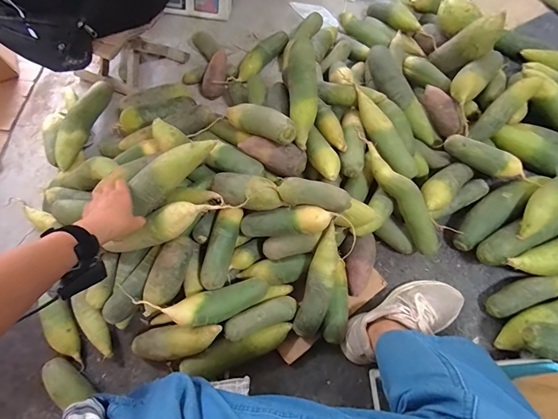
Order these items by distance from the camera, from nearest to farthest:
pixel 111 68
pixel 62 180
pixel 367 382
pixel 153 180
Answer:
pixel 153 180, pixel 367 382, pixel 62 180, pixel 111 68

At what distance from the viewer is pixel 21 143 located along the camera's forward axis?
0.897 meters

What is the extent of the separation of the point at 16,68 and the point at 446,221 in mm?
1242

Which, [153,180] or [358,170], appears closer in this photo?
[153,180]

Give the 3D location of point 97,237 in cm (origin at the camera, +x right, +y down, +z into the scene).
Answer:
(-25.2, 3.8, 46.3)

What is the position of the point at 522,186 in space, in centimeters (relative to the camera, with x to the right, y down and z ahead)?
(50.7, -4.9, 69.6)

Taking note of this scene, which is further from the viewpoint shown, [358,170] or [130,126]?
[130,126]

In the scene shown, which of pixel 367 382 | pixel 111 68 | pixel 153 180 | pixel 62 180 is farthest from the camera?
pixel 111 68

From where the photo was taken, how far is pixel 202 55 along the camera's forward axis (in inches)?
37.76

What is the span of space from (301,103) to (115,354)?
0.632 m

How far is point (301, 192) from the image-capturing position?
584 mm

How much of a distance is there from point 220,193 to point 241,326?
24.9 cm

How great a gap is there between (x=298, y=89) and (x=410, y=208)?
1.050 feet

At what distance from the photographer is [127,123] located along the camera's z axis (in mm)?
787

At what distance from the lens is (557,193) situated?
635 millimetres

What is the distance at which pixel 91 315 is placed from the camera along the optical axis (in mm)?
680

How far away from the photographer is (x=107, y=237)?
0.482 meters

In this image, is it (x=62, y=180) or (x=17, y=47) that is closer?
(x=17, y=47)

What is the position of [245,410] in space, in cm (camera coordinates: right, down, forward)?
(-3.4, 20.5, 34.0)

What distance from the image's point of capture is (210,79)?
2.826 ft

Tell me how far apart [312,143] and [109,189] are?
376 mm

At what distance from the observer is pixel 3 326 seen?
0.327m

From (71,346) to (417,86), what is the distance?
3.206 feet
